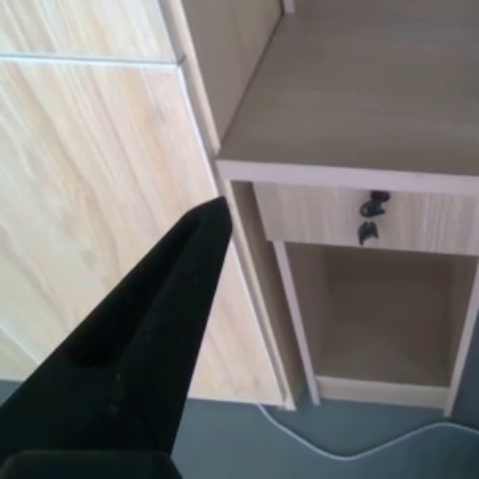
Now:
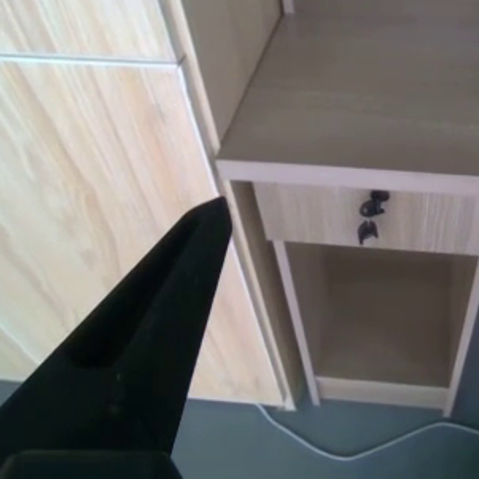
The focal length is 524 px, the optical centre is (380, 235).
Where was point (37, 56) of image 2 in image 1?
[36, 56]
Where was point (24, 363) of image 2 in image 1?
[25, 363]
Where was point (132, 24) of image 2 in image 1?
[132, 24]
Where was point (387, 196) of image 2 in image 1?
[387, 196]
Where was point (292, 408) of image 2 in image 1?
[292, 407]
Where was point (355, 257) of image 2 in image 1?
[356, 257]
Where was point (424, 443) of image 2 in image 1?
[424, 443]
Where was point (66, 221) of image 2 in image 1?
[65, 222]
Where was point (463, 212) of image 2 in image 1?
[464, 212]
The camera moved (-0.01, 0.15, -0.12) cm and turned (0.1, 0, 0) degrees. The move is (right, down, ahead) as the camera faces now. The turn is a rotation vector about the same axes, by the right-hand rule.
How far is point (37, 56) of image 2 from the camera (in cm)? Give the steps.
Match in image 1: (36, 56)
Lens distortion: small
Corrected for the turn = (36, 56) rotated by (-0.1, 0, 0) degrees = (36, 57)
Parallax in x = 36 - 37 = -1 px, too small to triangulate
Depth ≈ 45.9 cm
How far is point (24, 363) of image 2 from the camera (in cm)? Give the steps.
Match in image 1: (25, 363)
Lens distortion: small
Corrected for the turn = (25, 363) rotated by (-0.1, 0, 0) degrees = (25, 364)
Parallax in x = 25 - 24 = 1 px, too small to triangulate
Depth ≈ 91.7 cm
